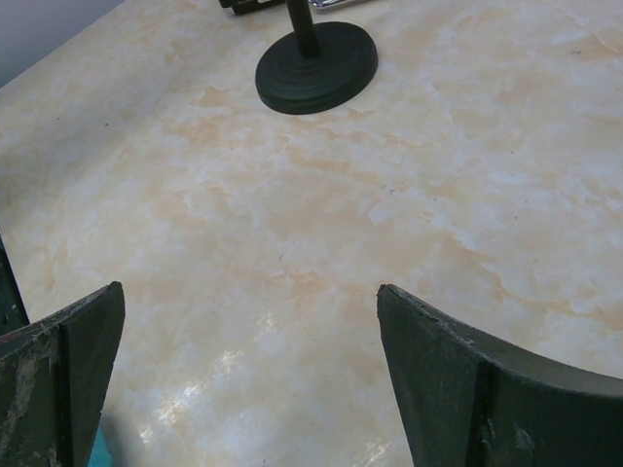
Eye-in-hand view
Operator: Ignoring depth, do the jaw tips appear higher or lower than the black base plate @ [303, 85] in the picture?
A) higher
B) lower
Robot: B
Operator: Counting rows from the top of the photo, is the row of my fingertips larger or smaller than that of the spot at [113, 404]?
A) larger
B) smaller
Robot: B
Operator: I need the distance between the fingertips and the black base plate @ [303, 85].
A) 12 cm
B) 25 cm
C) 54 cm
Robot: B
